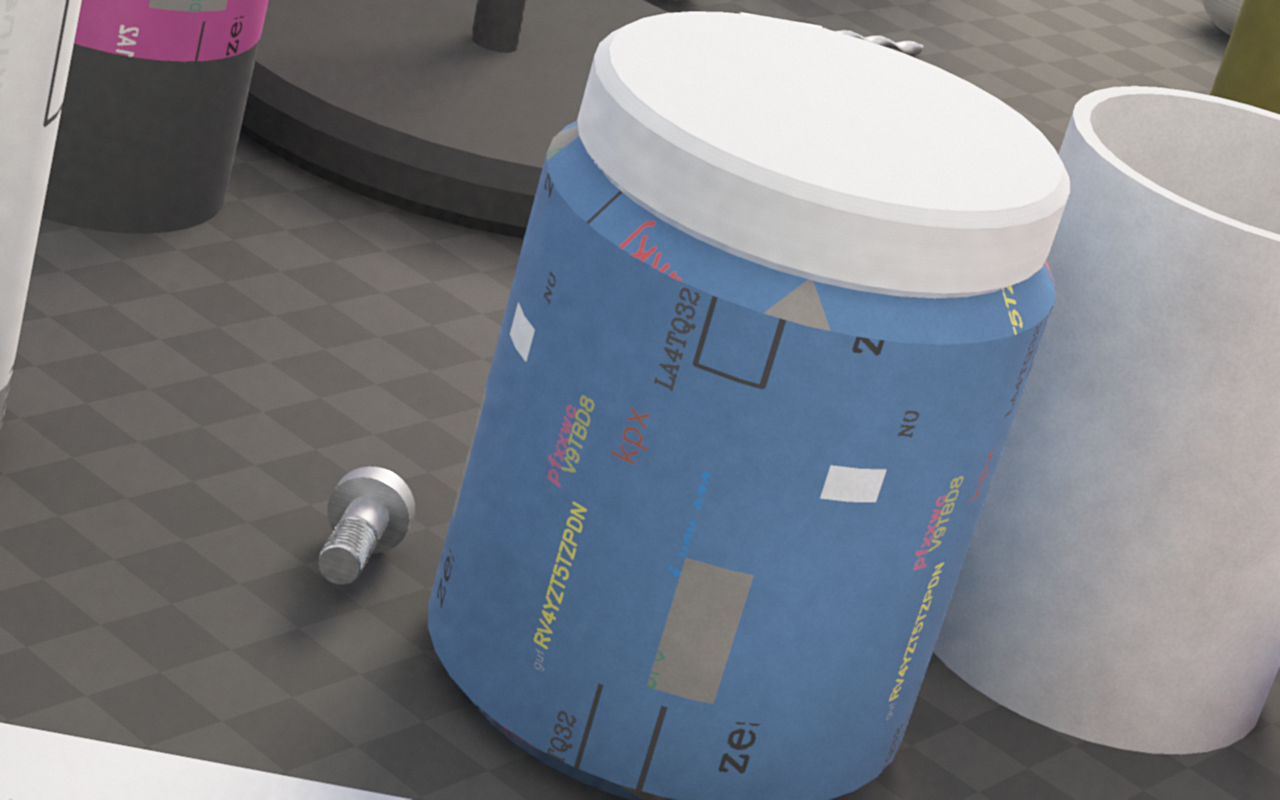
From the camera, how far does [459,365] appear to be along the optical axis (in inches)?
24.73

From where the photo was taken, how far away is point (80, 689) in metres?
0.487

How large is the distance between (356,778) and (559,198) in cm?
9.8

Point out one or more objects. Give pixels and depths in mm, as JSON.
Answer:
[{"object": "bolt", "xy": [364, 521], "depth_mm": 537}]

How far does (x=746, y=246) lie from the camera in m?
0.455

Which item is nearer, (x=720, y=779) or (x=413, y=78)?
(x=720, y=779)

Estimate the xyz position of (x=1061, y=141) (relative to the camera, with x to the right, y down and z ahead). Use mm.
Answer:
(119, -73, 855)

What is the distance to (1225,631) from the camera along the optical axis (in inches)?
21.59

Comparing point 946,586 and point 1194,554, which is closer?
point 946,586

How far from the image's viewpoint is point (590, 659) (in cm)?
48.5

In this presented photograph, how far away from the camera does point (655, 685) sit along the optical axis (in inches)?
19.02

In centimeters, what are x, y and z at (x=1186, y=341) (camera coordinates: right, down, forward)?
(9.4, -1.0, 52.3)

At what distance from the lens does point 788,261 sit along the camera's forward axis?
45.5 centimetres

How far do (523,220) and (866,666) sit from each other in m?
0.223

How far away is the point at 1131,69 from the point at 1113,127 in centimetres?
37.6

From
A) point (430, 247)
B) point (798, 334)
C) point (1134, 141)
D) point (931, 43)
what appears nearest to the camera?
point (798, 334)

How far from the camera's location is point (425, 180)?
68.3 centimetres

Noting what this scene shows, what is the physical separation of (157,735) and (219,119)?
0.200m
